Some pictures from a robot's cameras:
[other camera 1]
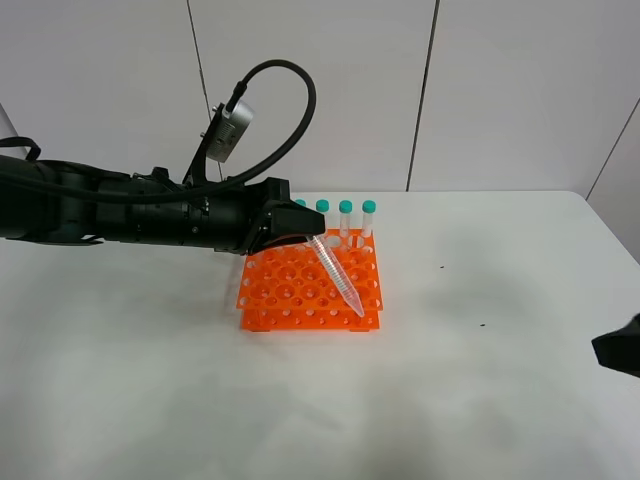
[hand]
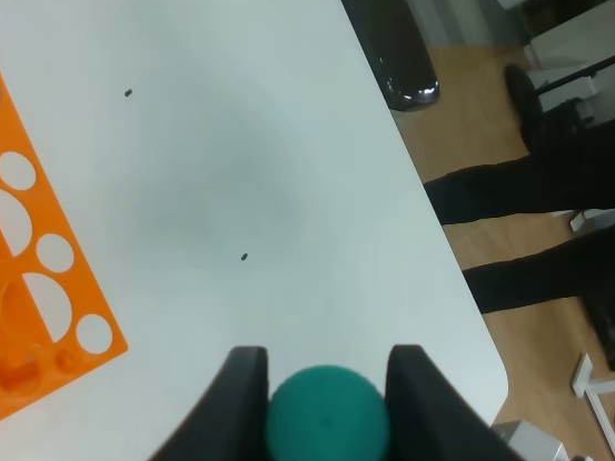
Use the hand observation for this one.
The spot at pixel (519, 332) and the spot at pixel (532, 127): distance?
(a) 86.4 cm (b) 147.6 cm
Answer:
(b)
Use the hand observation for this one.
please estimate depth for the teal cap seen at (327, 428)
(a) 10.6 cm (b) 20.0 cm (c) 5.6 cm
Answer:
(a)
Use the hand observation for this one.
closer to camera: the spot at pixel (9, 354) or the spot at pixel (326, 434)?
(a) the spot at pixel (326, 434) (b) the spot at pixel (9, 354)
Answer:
(a)
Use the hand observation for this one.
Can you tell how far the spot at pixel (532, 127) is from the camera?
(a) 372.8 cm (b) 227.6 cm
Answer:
(a)
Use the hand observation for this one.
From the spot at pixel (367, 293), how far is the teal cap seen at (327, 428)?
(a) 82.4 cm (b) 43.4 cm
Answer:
(b)
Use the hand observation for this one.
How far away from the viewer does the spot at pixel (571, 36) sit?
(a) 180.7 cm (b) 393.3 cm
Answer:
(b)
